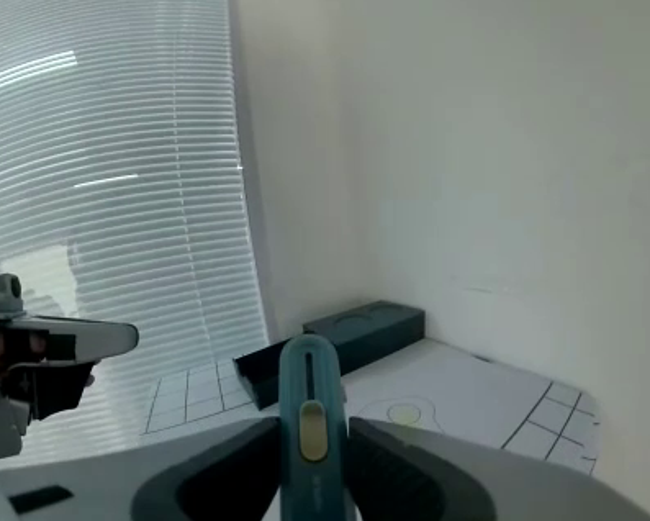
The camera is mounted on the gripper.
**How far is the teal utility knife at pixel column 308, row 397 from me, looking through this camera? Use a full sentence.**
The distance between the lens and the teal utility knife at pixel column 308, row 397 is 0.102 m.

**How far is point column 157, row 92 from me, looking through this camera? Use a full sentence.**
The distance between the lens and point column 157, row 92 is 0.501 m.

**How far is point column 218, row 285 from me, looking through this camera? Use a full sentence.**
The distance between the lens and point column 218, row 285 is 0.576 m.

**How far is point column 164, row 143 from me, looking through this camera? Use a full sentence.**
The distance between the lens and point column 164, row 143 is 0.516 m.

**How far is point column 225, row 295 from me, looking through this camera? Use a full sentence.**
The distance between the lens and point column 225, row 295 is 0.583 m.

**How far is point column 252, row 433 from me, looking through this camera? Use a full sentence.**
The distance between the lens and point column 252, row 433 is 0.078 m.

